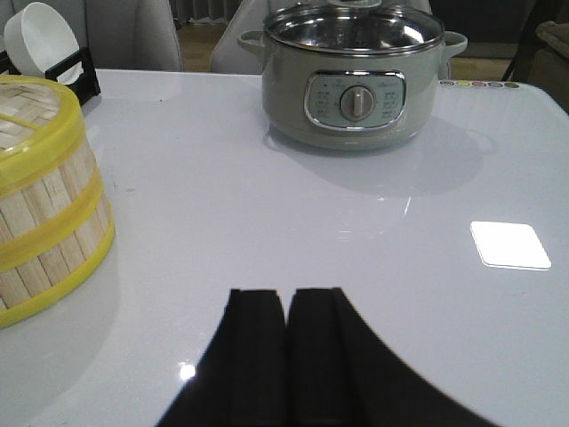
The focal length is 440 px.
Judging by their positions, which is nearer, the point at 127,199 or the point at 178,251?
the point at 178,251

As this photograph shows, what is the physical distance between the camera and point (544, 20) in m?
1.803

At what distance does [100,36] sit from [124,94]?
1.005 feet

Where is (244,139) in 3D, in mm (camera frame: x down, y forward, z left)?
(-92, 628, 54)

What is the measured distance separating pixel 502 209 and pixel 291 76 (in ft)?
0.950

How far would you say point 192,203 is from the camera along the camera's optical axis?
0.503 metres

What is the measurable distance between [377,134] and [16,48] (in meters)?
0.508

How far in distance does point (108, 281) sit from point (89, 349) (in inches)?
2.85

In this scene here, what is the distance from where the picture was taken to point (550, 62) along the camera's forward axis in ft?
4.684

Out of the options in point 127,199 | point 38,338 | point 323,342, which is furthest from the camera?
point 127,199

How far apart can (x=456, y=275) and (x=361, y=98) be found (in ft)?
0.740

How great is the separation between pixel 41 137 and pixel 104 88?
483 mm

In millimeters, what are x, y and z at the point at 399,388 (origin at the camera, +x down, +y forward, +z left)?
(30, 72, -19)

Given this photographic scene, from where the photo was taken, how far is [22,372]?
330 millimetres

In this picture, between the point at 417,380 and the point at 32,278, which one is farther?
the point at 32,278

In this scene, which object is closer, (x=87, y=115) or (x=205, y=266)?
(x=205, y=266)

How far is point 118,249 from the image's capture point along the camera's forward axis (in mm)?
439

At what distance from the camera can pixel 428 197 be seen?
1.672ft

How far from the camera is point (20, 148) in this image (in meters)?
0.321

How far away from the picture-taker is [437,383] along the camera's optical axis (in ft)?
1.054

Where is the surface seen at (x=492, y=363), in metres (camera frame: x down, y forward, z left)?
(0.121, 0.335, -0.160)

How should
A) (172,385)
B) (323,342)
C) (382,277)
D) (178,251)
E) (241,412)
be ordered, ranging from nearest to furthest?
(241,412)
(323,342)
(172,385)
(382,277)
(178,251)

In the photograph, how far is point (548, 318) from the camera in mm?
369
